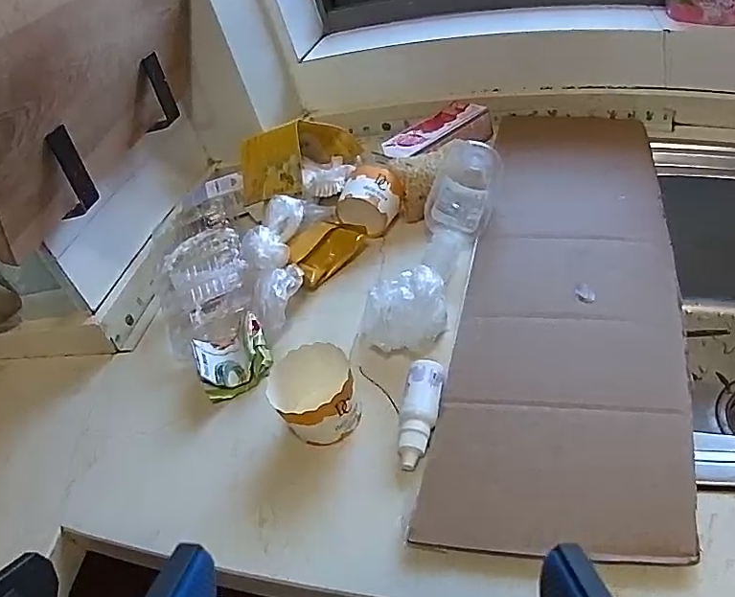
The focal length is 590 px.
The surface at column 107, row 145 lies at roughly 0.502 m from the camera.
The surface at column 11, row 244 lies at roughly 0.403 m from the camera.
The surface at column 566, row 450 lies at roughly 0.328 m from the camera.
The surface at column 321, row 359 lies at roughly 0.387 m from the camera.
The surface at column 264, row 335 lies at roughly 0.474 m from the camera.
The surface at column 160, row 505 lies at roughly 0.385 m from the camera.
